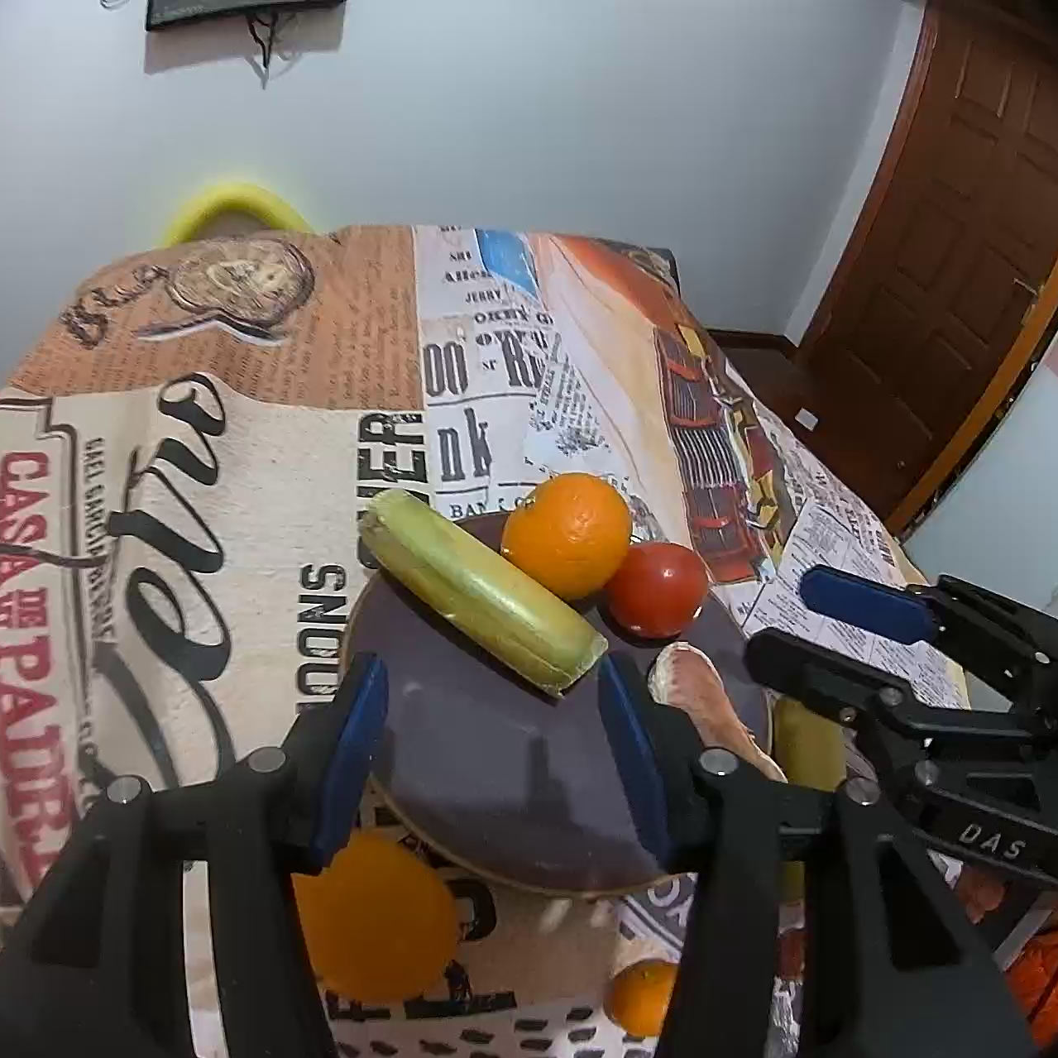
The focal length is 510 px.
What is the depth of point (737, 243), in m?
1.407
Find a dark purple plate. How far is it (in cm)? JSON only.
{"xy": [480, 769], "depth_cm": 18.3}
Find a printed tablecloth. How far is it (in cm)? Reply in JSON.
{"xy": [181, 514], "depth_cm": 22.0}
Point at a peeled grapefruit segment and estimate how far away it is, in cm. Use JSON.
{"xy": [703, 695], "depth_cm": 20.1}
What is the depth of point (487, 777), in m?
0.182
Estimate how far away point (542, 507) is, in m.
0.225
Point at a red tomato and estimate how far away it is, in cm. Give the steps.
Pixel: (656, 587)
Endpoints: (630, 634), (684, 546)
Span in pixels = √((684 − 630)² + (634 − 546)²) = 103 px
Actual span ≈ 4.8 cm
Distance = focal length × actual span / span in pixels = 510 × 4.8 / 103 = 23.8 cm
